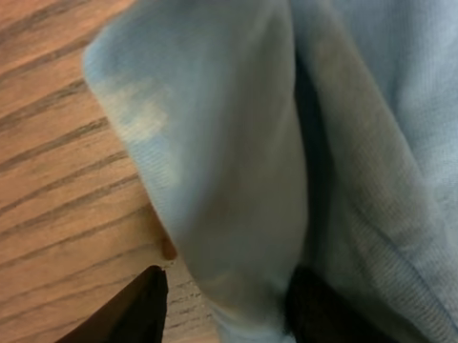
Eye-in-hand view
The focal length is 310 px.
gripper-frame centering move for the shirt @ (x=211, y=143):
Left 0.4 centimeters and up 4.1 centimeters.
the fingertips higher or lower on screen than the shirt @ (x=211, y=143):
Lower.
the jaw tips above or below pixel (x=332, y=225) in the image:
Below.
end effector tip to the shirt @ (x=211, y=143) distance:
4.3 centimeters.
